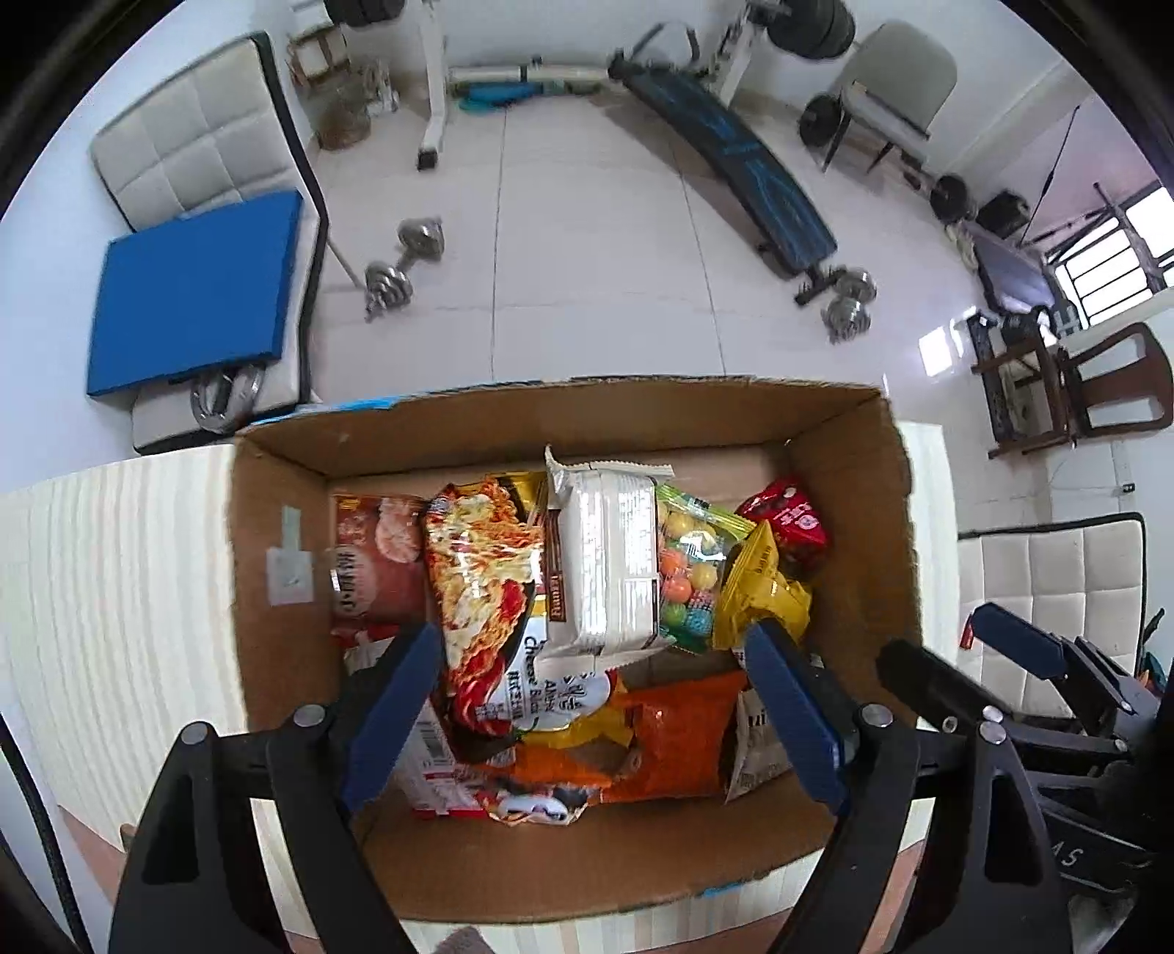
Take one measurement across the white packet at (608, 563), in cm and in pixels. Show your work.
Physical span ≈ 11.3 cm
Endpoints: (602, 672), (614, 461)
Span in pixels = √((614 - 602)² + (672 - 461)²) = 211 px
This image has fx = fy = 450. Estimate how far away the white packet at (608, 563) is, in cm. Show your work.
Depth = focal length · physical span / span in pixels = 450 · 11.3 / 211 = 24.1 cm
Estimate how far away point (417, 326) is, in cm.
103.7
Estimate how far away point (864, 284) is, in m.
1.09
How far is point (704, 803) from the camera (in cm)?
22.2
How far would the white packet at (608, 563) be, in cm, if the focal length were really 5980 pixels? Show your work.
Depth = focal length · physical span / span in pixels = 5980 · 11.3 / 211 = 320.3 cm
